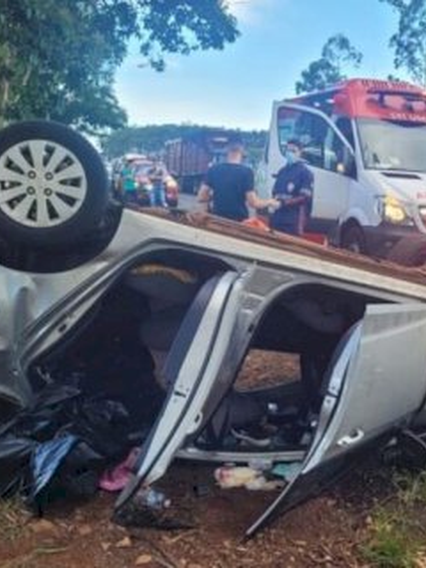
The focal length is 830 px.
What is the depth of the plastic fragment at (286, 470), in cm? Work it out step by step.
Endpoints: (270, 471), (301, 469)
Real size ≈ 14.1 cm
Size in the image = √((301 − 270)² + (471 − 469)²) = 31 px
Distance from the camera = focal length × real size ÷ size in the image = 830 × 14.1 ÷ 31 = 377.5 cm
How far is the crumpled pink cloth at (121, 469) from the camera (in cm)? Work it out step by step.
Endpoints: (98, 486), (140, 451)
Real size ≈ 24.7 cm
Size in the image = √((140 − 98)² + (486 − 451)²) = 55 px
Distance from the camera = focal length × real size ÷ size in the image = 830 × 24.7 ÷ 55 = 372.7 cm
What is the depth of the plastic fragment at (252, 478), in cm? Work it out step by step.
Endpoints: (213, 476), (283, 481)
Real size ≈ 31.9 cm
Size in the image = √((283 − 213)² + (481 − 476)²) = 70 px
Distance from the camera = focal length × real size ÷ size in the image = 830 × 31.9 ÷ 70 = 378.2 cm
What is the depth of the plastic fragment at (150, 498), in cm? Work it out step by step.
Endpoints: (136, 493), (170, 504)
Real size ≈ 15.5 cm
Size in the image = √((170 − 136)² + (504 − 493)²) = 36 px
Distance from the camera = focal length × real size ÷ size in the image = 830 × 15.5 ÷ 36 = 357.4 cm
